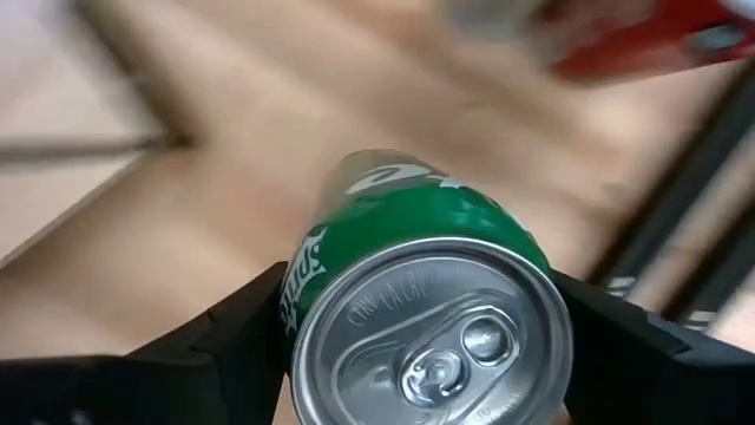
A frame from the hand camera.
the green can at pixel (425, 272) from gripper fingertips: 4 centimeters
